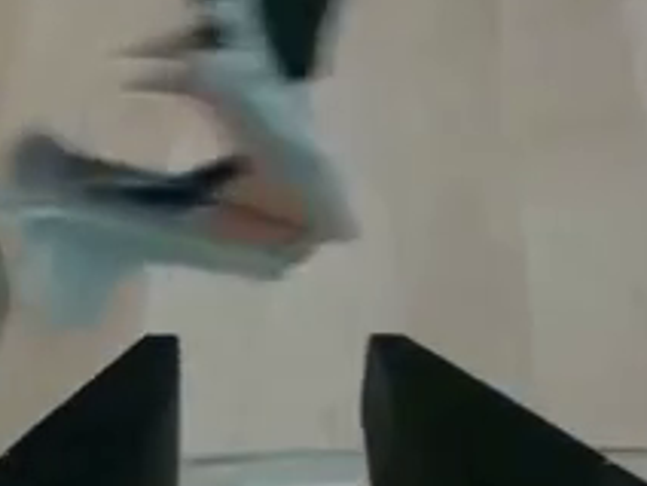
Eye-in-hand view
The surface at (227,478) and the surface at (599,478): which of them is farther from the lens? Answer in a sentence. In terms of distance to the camera, between the surface at (227,478) and the surface at (599,478) the larger belongs to the surface at (227,478).
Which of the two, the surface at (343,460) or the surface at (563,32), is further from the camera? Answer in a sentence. Of the surface at (343,460) and the surface at (563,32), the more remote from the camera is the surface at (563,32).
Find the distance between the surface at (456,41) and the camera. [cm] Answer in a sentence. Seen from the camera, the surface at (456,41) lies at a depth of 43.5 cm.
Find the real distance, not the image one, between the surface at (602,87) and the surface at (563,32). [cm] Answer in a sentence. In the real scene, the surface at (602,87) and the surface at (563,32) are separated by 3.6 cm, point to point.
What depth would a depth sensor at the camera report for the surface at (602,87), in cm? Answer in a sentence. From where the picture was taken, the surface at (602,87) is about 40.5 cm away.
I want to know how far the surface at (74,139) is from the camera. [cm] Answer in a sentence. The distance from the camera to the surface at (74,139) comes out to 44.1 cm.
